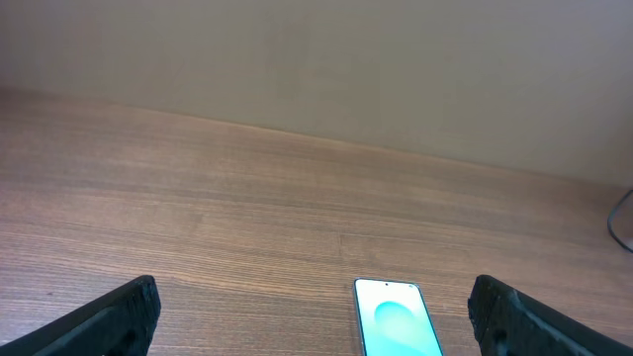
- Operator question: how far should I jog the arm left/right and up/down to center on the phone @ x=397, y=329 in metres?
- Move 0.073 meters right and 0.177 meters down.
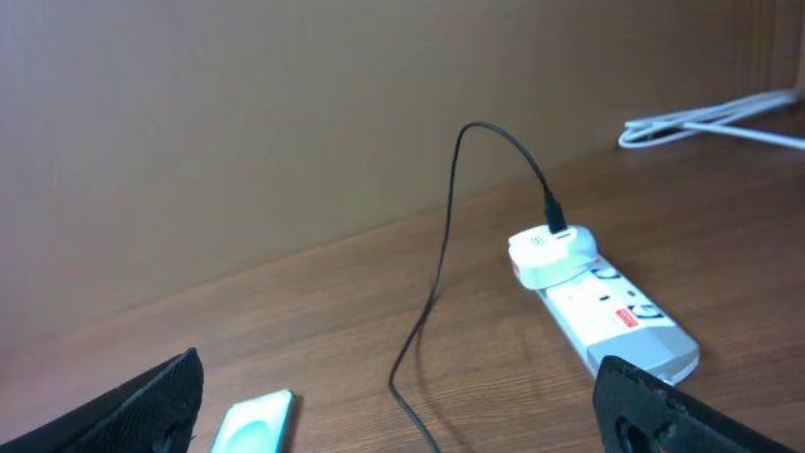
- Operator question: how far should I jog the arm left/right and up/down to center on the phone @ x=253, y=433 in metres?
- Move 0.123 meters left and 0.229 meters down.
